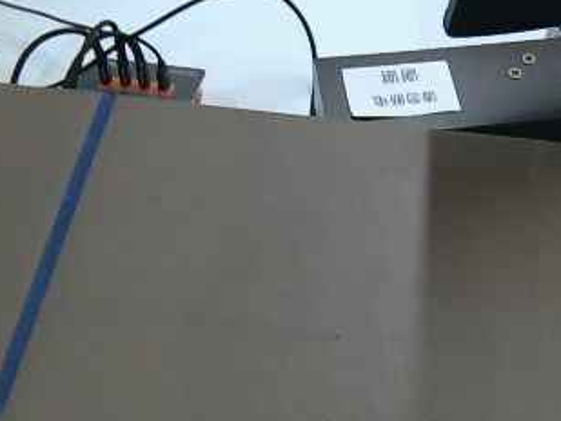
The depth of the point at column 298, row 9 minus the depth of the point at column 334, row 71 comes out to 14.0cm.
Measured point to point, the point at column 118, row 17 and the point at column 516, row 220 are 42.0cm apart.
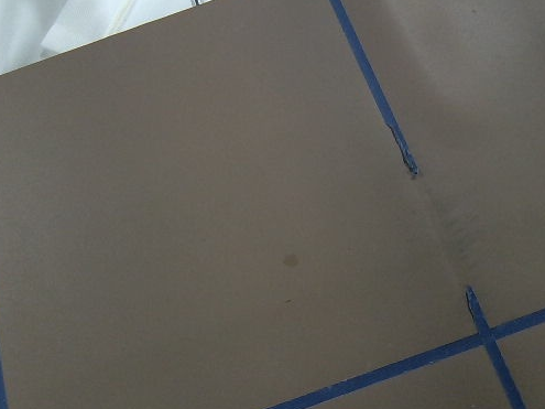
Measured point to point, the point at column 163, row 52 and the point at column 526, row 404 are 45.8cm apart.
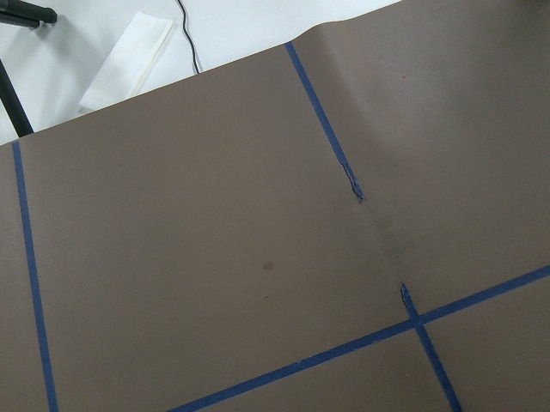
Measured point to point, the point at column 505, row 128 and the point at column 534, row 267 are 17.1cm apart.
